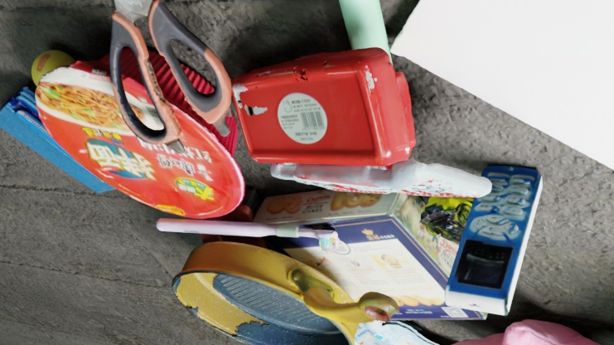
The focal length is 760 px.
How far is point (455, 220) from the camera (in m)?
0.651
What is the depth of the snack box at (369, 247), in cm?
76.4
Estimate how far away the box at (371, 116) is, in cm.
56.5
